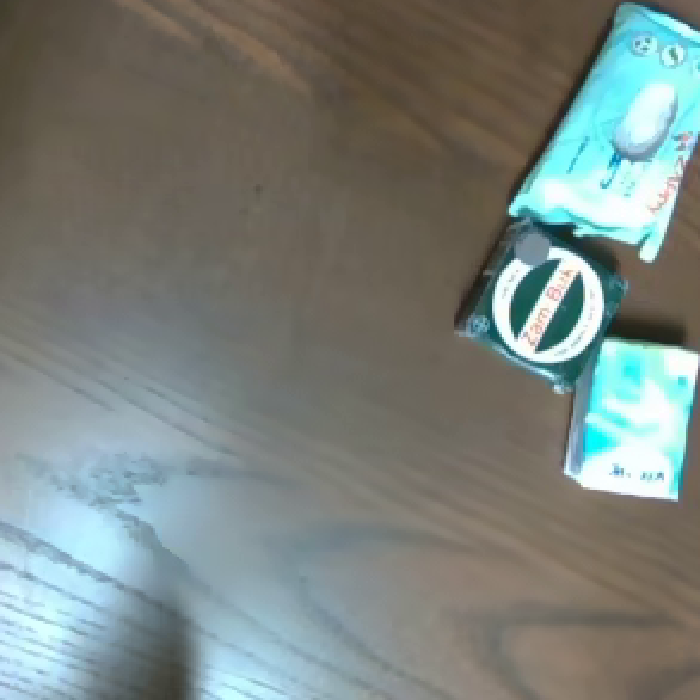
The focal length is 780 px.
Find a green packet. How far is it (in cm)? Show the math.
Pixel: (627, 447)
Opposite edges: (620, 493), (642, 342)
Size in the image = √((642 - 620)² + (493 - 342)²) = 153 px
Real size ≈ 7.4 cm
Depth = focal length · real size / size in the image = 780 · 7.4 / 153 = 37.7 cm
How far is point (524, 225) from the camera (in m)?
0.382
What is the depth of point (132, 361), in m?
0.379
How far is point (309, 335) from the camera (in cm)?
38.9
